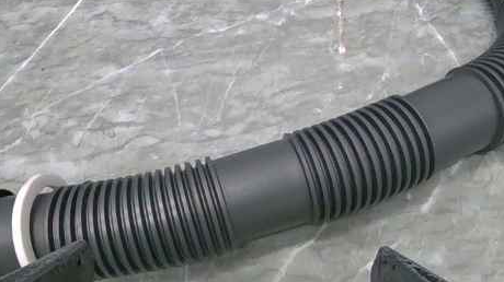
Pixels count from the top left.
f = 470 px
> does the gripper need to shift left to line up with the dark grey corrugated hose @ <163, 218>
Return a boolean.
True
> Moving forward 2.6 cm along where it's aimed, does the hand stay short of the dark grey corrugated hose @ <163, 218>? Return a boolean.
True
